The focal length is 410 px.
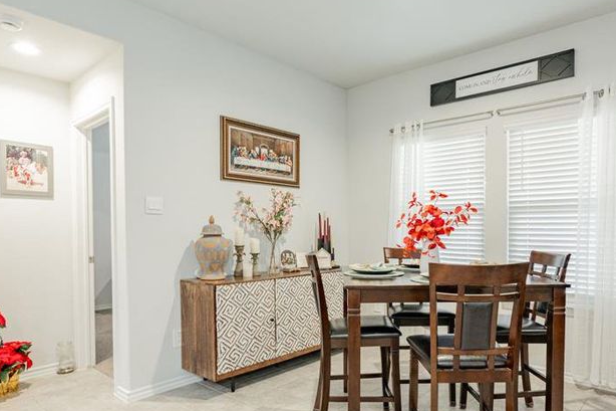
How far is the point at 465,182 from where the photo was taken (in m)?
3.75

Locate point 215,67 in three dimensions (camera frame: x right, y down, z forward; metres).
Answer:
(-0.74, -1.11, 3.59)

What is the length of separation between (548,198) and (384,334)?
2.07m

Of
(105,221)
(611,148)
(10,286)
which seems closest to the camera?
(611,148)

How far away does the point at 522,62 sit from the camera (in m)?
3.40

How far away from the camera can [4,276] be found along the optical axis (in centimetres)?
341

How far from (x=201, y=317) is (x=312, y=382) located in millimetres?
978

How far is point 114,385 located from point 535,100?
3934 millimetres

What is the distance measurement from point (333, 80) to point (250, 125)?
129 cm

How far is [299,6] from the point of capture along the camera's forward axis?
3133 mm

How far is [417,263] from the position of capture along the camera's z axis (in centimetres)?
307

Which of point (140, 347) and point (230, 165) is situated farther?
point (230, 165)

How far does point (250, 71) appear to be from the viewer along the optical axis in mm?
3851

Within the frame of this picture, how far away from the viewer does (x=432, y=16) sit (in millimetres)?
3171

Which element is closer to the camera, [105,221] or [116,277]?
[116,277]

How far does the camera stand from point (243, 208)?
370 centimetres

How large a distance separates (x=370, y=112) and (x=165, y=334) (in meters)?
3.01

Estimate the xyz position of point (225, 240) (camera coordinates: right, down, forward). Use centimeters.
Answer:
(-61, 28, 317)

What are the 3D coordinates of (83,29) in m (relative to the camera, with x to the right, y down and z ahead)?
(-1.42, -1.11, 2.91)

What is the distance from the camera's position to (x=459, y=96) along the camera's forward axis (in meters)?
3.78

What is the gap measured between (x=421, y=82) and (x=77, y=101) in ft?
10.1

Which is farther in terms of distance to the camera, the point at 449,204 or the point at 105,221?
the point at 105,221

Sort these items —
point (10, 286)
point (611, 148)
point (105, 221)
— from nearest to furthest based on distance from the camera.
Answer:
point (611, 148) < point (10, 286) < point (105, 221)
